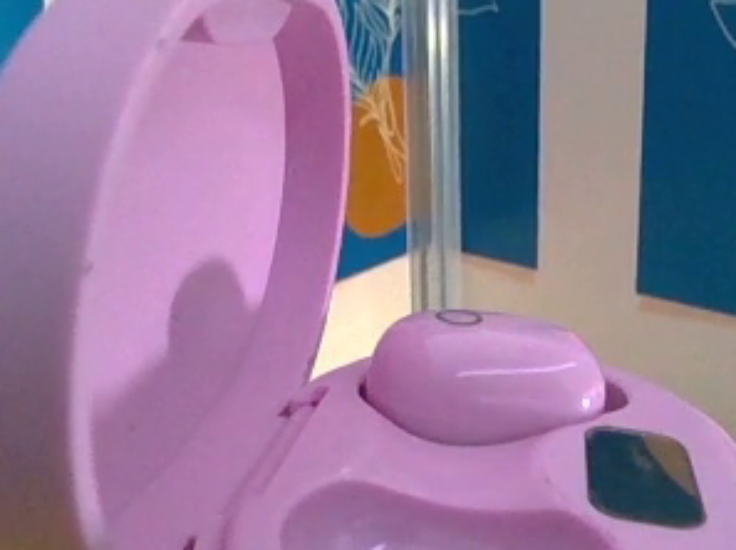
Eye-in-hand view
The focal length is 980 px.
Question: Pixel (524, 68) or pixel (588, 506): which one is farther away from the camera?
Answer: Pixel (524, 68)

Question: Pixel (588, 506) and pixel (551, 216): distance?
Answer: 89.5 centimetres

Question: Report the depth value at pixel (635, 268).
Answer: 89.4 centimetres

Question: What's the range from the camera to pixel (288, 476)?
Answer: 7.5 centimetres

